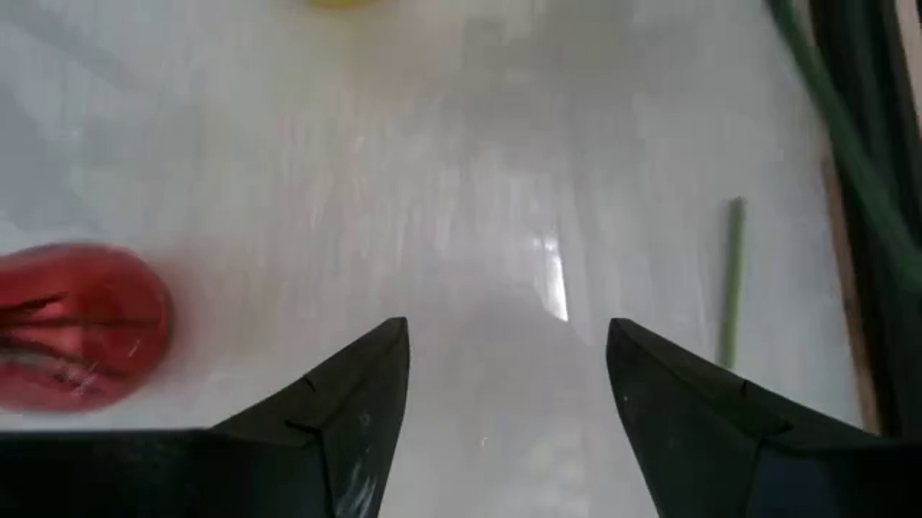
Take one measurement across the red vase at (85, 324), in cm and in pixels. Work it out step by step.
Real size ≈ 6.3 cm
Edges: (85, 245), (85, 410)
Size in pixels = 410 - 245 = 165 px
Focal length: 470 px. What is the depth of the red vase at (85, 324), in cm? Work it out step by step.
Distance from the camera = focal length * real size / size in pixels = 470 * 6.3 / 165 = 17.9 cm
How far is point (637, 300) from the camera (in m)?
0.205
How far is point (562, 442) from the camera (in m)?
0.197
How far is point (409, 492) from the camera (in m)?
0.196
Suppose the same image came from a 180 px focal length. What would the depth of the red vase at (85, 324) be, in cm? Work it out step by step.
Distance from the camera = focal length * real size / size in pixels = 180 * 6.3 / 165 = 6.9 cm
